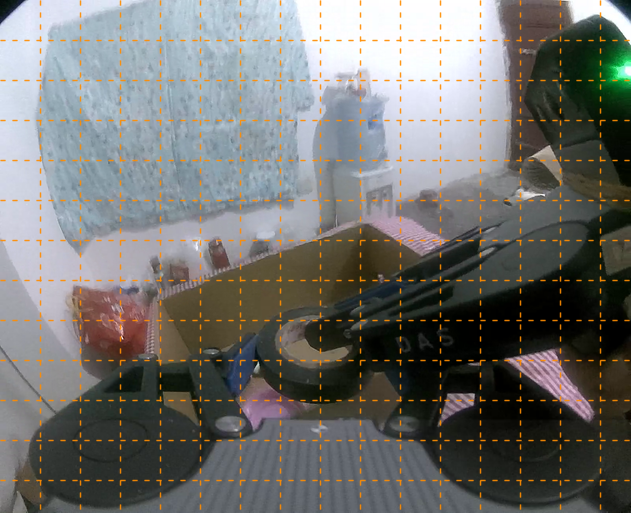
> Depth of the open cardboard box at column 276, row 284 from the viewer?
Maybe 0.42 meters.
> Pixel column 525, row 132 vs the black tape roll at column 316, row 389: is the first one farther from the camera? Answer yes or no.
Yes.
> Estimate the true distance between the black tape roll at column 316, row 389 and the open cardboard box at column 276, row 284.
Close to 0.31 meters.
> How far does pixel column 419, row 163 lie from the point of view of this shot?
Around 1.84 meters.
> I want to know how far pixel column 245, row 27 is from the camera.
Maybe 1.06 meters.
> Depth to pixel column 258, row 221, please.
1.56 meters.
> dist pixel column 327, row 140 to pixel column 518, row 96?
2.15 meters
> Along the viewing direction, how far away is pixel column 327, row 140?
Pixel column 327, row 140 sits about 1.54 meters away.
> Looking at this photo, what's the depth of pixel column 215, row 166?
It's about 1.32 meters away.
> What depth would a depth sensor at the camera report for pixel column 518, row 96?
Depth: 2.00 meters.
